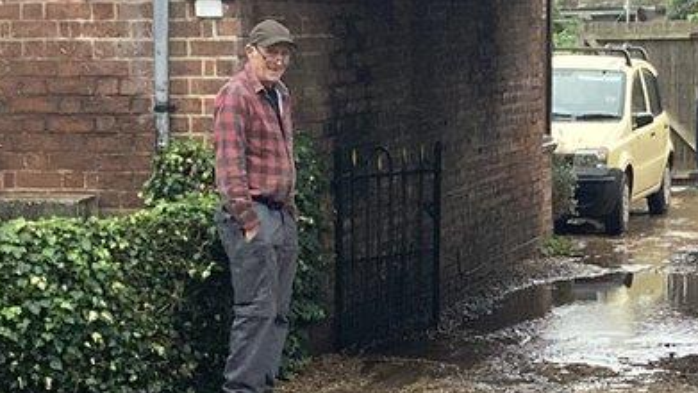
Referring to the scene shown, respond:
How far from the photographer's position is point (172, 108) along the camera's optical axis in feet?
35.3

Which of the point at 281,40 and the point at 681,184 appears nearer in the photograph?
the point at 281,40

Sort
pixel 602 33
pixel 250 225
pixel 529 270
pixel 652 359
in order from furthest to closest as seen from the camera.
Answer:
pixel 602 33 > pixel 529 270 > pixel 652 359 > pixel 250 225

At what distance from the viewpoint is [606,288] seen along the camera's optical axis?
15.0 meters

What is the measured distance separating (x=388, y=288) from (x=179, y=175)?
8.27 feet

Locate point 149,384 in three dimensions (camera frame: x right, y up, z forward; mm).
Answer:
(-989, -937, 9759)

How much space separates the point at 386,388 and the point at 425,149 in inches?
127

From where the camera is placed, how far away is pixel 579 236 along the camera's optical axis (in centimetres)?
1905

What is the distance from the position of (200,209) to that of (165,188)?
0.58m

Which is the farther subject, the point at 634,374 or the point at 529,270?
the point at 529,270

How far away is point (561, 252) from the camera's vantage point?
1728 centimetres

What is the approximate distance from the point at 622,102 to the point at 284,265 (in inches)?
444

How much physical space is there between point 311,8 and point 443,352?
2252mm

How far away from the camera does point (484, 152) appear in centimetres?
1530

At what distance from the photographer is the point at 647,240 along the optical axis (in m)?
18.9

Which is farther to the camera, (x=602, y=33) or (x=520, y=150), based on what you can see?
(x=602, y=33)

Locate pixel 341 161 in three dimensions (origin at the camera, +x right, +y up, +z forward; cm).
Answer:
(-4, 21, 1176)

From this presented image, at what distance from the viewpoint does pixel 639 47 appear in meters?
27.8

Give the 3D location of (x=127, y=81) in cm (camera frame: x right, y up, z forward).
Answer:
(-121, 63, 1084)

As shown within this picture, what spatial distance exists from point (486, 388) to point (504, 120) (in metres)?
5.50

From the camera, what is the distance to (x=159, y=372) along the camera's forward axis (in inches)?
386

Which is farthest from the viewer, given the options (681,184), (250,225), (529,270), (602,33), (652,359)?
(602,33)

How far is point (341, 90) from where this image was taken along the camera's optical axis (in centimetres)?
1191
